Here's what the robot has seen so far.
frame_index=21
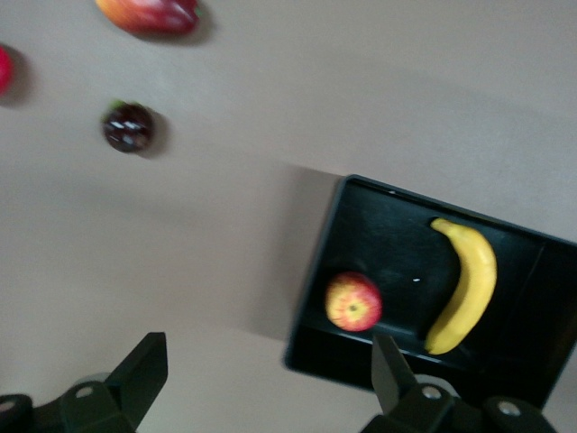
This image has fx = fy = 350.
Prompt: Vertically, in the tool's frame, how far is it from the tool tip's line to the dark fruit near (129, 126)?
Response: 15.0 cm up

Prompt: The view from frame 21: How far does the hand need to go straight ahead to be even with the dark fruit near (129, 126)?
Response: about 25.6 cm

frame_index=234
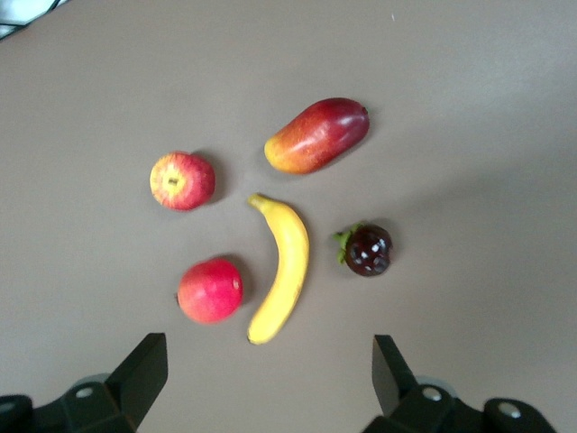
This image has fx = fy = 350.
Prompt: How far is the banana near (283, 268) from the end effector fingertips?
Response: about 25.4 cm

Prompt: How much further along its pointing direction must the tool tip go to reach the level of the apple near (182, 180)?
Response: about 23.5 cm

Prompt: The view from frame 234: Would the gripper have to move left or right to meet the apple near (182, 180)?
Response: left

